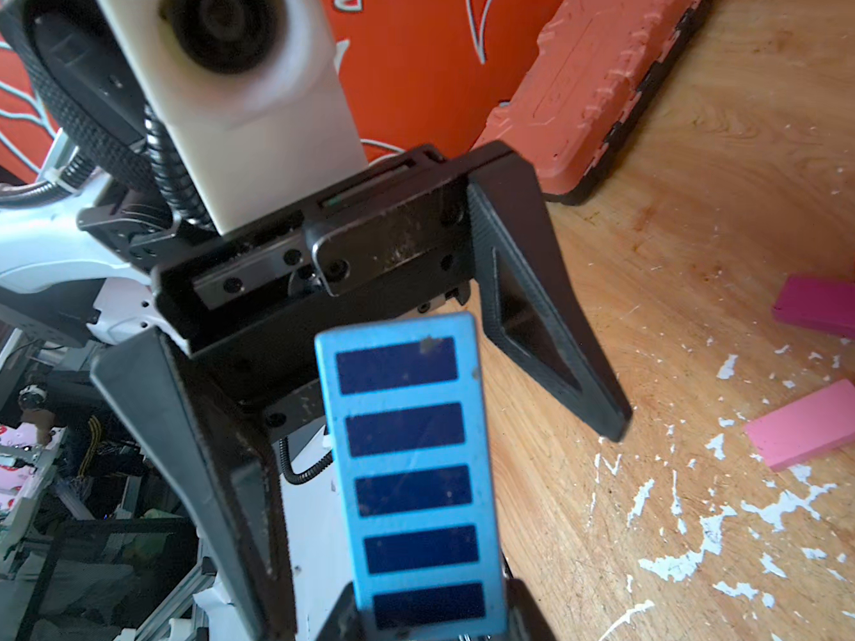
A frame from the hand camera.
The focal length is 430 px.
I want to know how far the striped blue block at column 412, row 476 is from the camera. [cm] 8 centimetres
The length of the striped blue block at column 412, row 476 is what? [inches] 2 inches
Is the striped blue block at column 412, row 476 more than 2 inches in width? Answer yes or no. no
